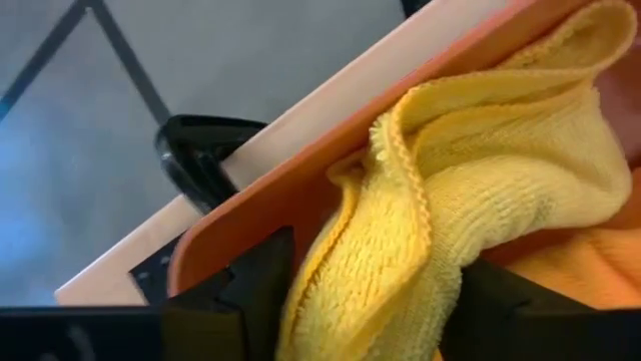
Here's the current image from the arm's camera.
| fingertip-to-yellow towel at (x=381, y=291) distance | 1.7 inches |
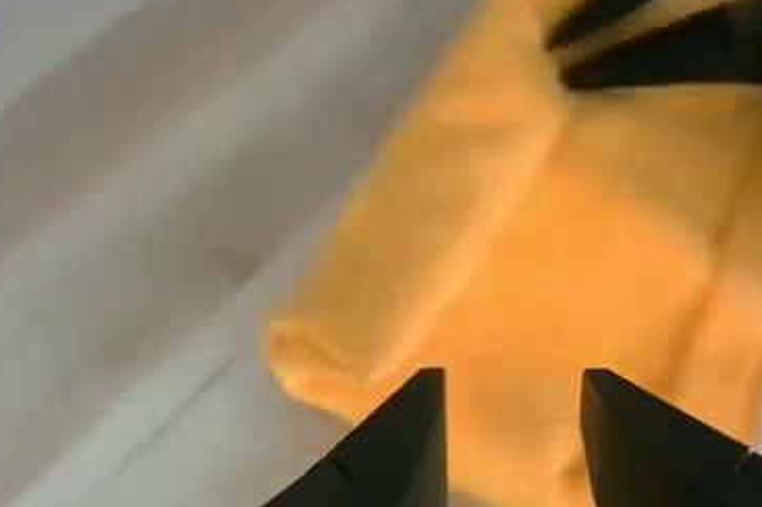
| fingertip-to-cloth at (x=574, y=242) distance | 3.8 inches |
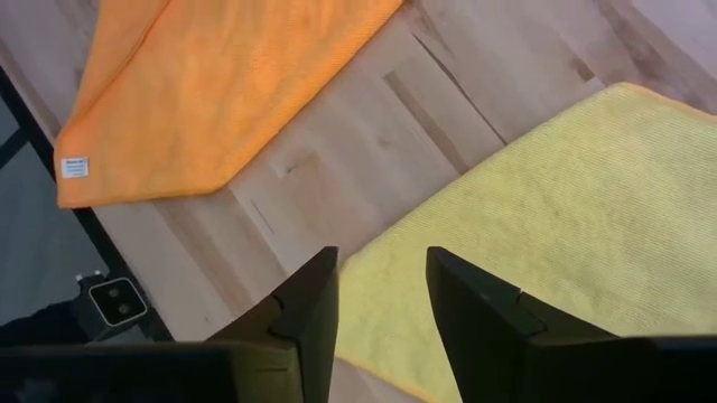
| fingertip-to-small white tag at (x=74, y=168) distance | 16.6 inches |
